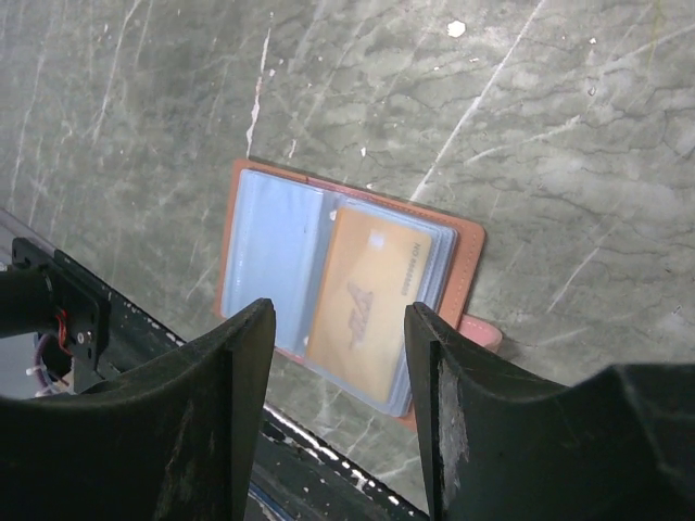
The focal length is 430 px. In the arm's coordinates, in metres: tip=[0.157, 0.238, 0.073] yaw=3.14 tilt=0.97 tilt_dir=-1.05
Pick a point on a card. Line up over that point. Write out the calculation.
Card: at (377, 255)
Going straight down, the gripper lands at: (417, 287)
Error right in the picture ≈ -0.021 m
Error up in the picture ≈ 0.014 m
Picture right, in the arm's axes = (cos(yaw), sin(yaw)) = (cos(3.14), sin(3.14)) = (-1.000, 0.002)
Picture up, in the arm's axes = (-sin(yaw), cos(yaw)) = (-0.002, -1.000)
Move = error right · picture right + error up · picture up = -0.021 · (-1.000, 0.002) + 0.014 · (-0.002, -1.000) = (0.021, -0.014) m
New position = tip + move = (0.157, 0.238) + (0.021, -0.014) = (0.178, 0.224) m
Distance to move = √(0.021² + (-0.014)²) = 0.025 m
Lined up to begin with (within 0.02 m)? 0.025 ≥ 0.02, so no
